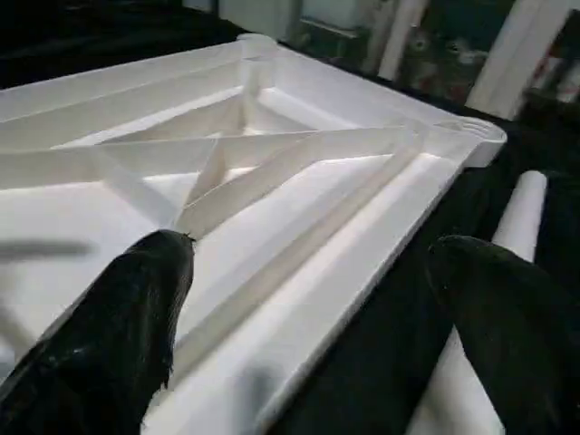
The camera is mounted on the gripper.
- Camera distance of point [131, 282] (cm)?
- about 6.5 centimeters
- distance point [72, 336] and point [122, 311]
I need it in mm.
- about 9 millimeters
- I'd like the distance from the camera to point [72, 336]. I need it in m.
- about 0.053 meters
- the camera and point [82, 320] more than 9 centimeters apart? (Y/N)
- N
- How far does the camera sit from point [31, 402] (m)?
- about 0.047 meters
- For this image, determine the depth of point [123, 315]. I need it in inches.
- about 2.4 inches
